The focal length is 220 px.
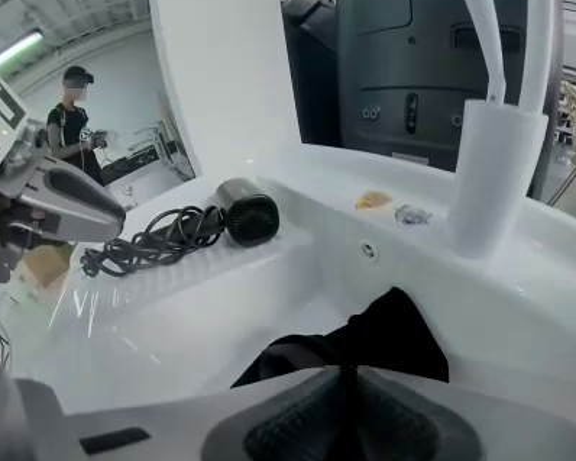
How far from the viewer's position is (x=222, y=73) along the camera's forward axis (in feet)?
1.276

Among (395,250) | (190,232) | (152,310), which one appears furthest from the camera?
(190,232)

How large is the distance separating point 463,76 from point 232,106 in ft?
1.460

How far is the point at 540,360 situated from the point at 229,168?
0.529 m

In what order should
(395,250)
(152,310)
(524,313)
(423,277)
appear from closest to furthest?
(524,313) → (423,277) → (395,250) → (152,310)

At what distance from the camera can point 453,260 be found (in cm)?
13.6

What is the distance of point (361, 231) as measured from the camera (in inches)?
8.77

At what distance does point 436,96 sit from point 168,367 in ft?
2.053

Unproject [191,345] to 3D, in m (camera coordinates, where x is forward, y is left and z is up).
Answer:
(0.249, 0.124, -0.135)

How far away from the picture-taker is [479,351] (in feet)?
0.391

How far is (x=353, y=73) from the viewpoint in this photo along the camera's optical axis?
49.0 centimetres

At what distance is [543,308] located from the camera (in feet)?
0.246

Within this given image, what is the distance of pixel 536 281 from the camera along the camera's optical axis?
0.090 metres

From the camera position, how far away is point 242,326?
0.900 ft

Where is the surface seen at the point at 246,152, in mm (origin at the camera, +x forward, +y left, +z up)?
(477, 92, 165)

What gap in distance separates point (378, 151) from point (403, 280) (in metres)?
0.442

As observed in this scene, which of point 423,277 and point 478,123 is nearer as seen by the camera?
point 478,123

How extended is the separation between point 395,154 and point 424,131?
0.095 m

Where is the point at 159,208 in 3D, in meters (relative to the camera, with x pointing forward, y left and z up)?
(0.409, 0.241, 0.045)

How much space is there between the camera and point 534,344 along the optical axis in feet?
0.252

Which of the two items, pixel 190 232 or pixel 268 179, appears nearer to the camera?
pixel 190 232

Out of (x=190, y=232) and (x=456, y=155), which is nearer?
(x=190, y=232)

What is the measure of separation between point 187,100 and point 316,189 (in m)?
0.301
